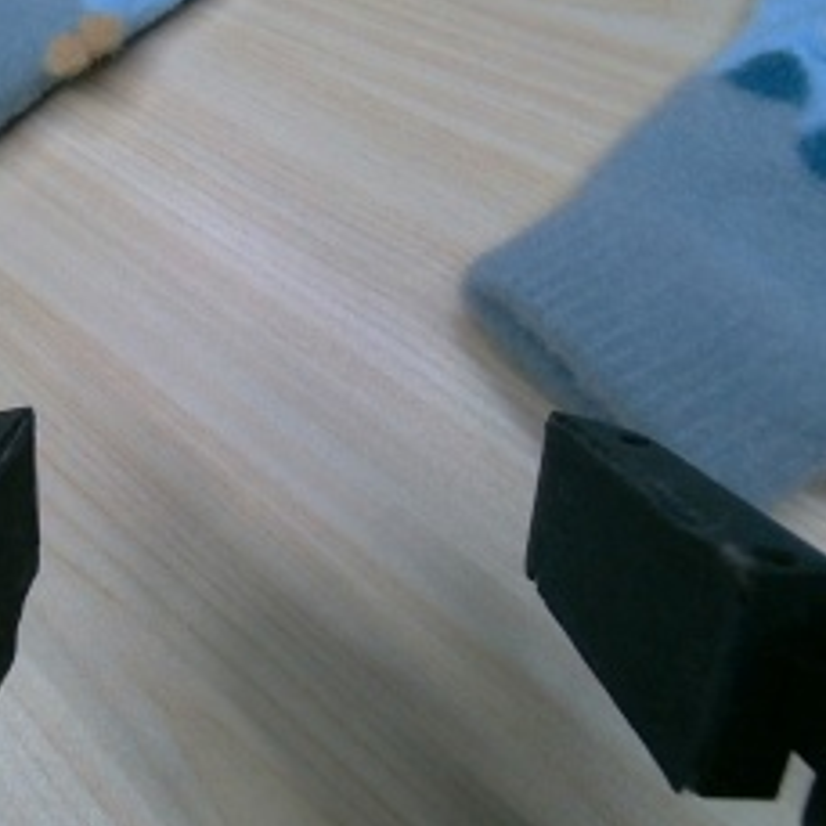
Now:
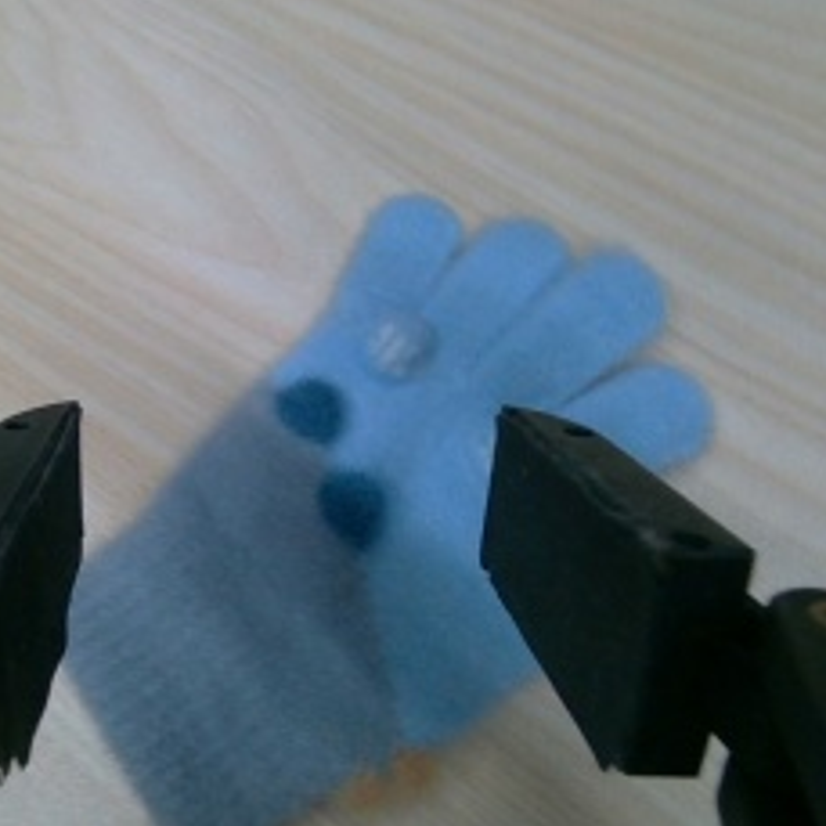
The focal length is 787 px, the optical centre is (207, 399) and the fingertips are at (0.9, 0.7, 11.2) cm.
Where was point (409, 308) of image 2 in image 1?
out of view
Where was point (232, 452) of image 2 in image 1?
[680, 125]
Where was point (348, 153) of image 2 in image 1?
out of view
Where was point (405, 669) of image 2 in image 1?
out of view
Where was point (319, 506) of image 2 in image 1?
[801, 161]
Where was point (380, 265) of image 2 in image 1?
out of view
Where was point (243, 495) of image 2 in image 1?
[700, 164]
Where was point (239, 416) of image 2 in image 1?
[680, 96]
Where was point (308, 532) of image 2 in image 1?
[792, 185]
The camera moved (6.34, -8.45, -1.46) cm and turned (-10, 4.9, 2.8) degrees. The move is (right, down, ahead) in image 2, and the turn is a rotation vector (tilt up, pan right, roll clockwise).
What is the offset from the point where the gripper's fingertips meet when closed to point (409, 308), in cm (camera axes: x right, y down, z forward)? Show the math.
In image 1: out of view, so can't triangulate
Depth ≈ 15.3 cm
Right of the camera = (x − centre x) × depth / focal length = (409 − 207) × 15.3 / 787 = 3.9 cm
Down from the camera = (y − centre y) × depth / focal length = (308 − 399) × 15.3 / 787 = -1.8 cm
From the fingertips = (right, down, depth) − fingertips = (3.9, -1.8, 15.3) − (0.9, 0.7, 11.2) = (3.0, -2.5, 4.1) cm
Would closing now pinch that exact spot? no
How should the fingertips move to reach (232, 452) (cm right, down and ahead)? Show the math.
In image 1: (680, 125)
Lens distortion: small
Corrected for the turn = (680, 125) rotated by (10, -4.9, -2.8) degrees = (609, -46)
Disparity in y = -46 − 452 = -498 px
Pixels from centre = -46 − 399 = -445 px
Depth = (focal length × move down − pixels from centre × move ahead) / disparity = (787 × (-8.45) − (-445) × (-1.46)) / (-498) = (-6650.15 − 649.7) / (-498) = -7299.85 / (-498) = 14.7 cm
Right of the camera = (x − centre x) × depth / focal length = (232 − 207) × 14.7 / 787 = 0.5 cm
Down from the camera = (y − centre y) × depth / focal length = (452 − 399) × 14.7 / 787 = 1.0 cm
From the fingertips = (right, down, depth) − fingertips = (0.5, 1.0, 14.7) − (0.9, 0.7, 11.2) = (-0.4, 0.3, 3.5) cm
Would closing now pinch that exact spot? no
